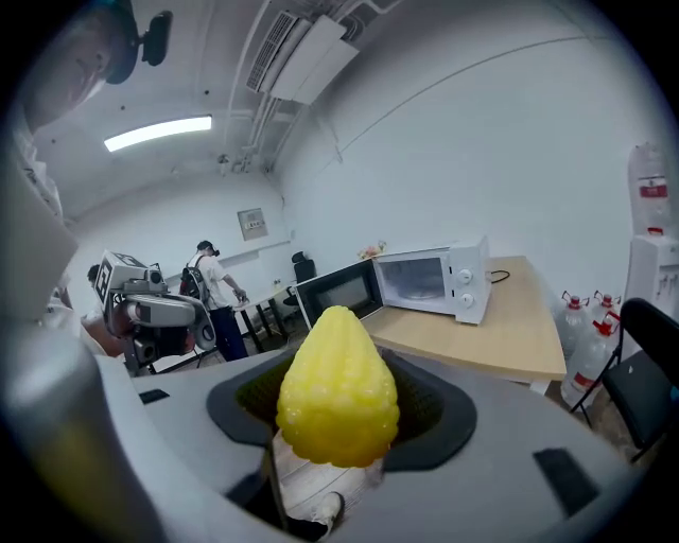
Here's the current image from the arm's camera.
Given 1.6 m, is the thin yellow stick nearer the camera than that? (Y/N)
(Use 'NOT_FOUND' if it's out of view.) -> NOT_FOUND
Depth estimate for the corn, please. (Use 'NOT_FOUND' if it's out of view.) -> 0.07 m.
